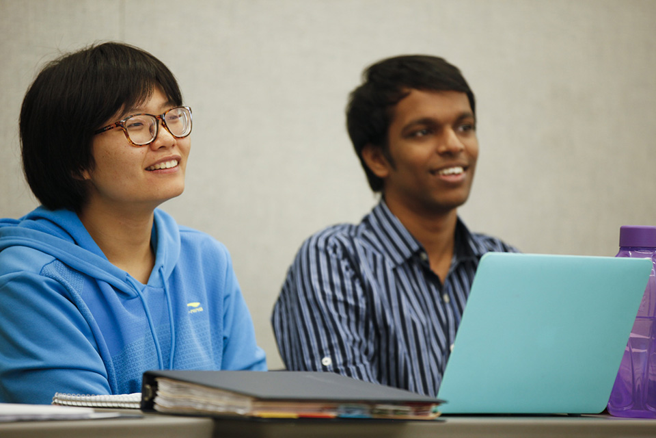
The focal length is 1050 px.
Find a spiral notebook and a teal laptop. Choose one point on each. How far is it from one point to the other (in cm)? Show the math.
Spiral notebook: pixel (99, 400), depth ≈ 118.6 cm
Teal laptop: pixel (542, 335), depth ≈ 126.2 cm
Gap in the image plane ≈ 52.1 cm
Depth gap = 126.2 − 118.6 = 7.6 cm
Straight-line distance = √(gap in the image plane² + depth gap²) = √(52.1² + 7.6²) = 52.7 cm
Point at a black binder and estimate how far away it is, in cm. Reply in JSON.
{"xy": [281, 395], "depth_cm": 106.4}
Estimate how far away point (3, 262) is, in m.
1.558
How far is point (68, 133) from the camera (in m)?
1.644
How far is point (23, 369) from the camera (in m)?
1.474
